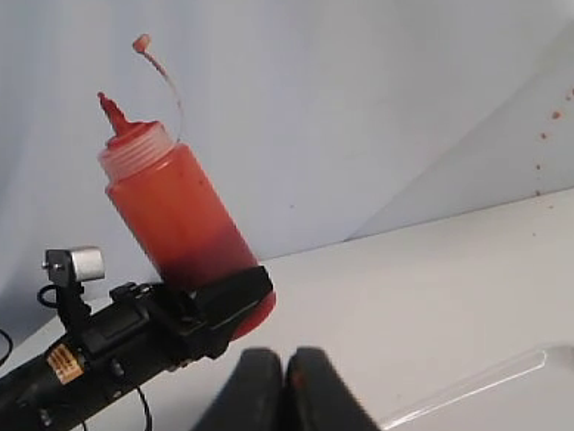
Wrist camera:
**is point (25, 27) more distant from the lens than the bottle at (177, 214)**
Yes

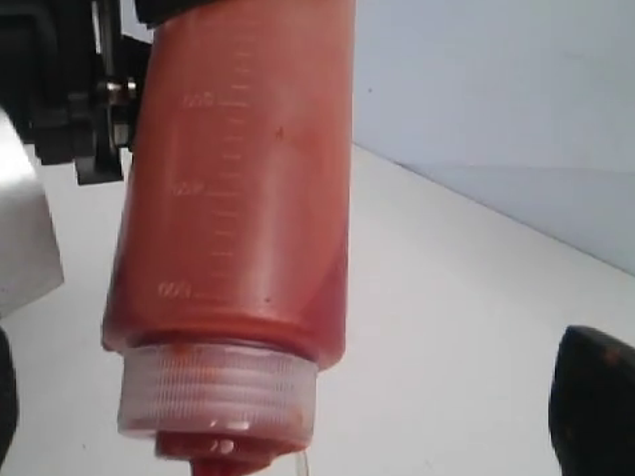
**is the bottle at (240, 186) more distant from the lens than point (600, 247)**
No

